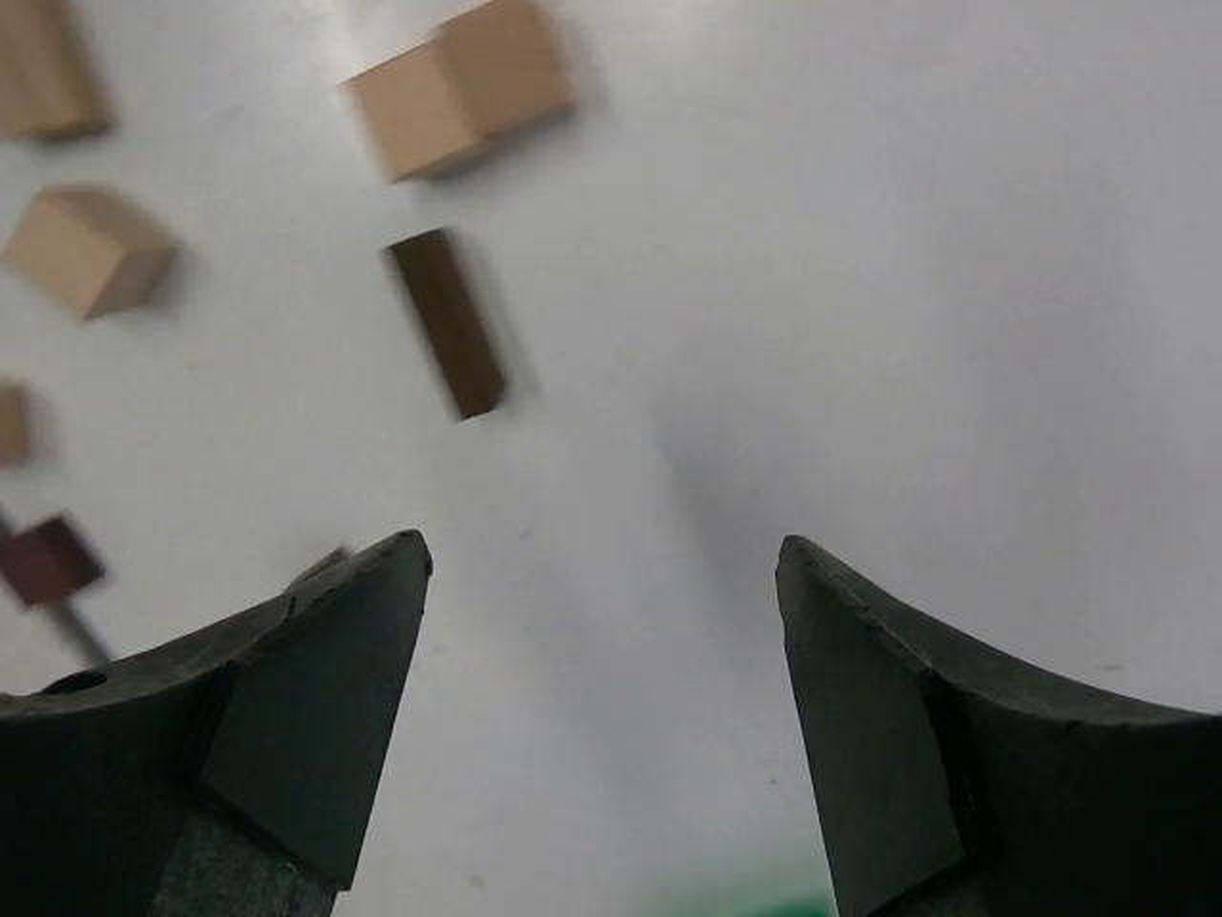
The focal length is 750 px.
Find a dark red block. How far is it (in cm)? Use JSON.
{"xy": [48, 564], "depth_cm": 29.5}
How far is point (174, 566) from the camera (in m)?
0.306
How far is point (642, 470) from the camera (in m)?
0.285
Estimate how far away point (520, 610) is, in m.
0.310
